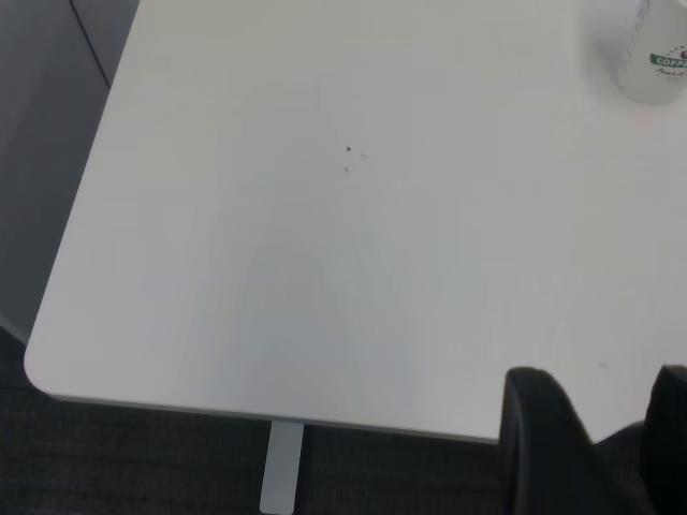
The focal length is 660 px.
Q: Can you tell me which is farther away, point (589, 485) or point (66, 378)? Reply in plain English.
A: In terms of distance to the camera, between point (589, 485) and point (66, 378) the larger belongs to point (66, 378).
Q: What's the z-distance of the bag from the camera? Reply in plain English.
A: I can't spot any bag.
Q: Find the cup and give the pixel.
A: (653, 55)
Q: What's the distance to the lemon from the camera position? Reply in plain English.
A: I can't find the lemon in this picture.
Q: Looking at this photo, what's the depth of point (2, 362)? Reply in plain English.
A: Along the camera's viewing axis, point (2, 362) is 1369 millimetres out.
